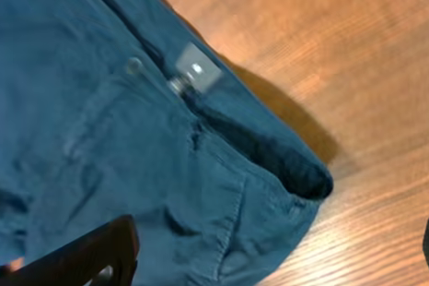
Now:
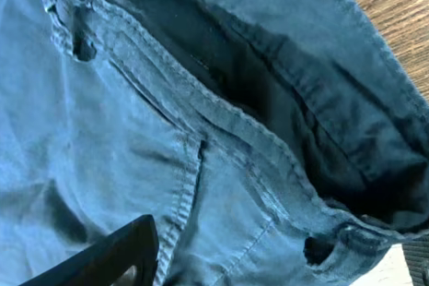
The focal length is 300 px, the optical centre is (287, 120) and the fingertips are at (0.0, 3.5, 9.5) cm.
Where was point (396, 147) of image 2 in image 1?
[315, 175]
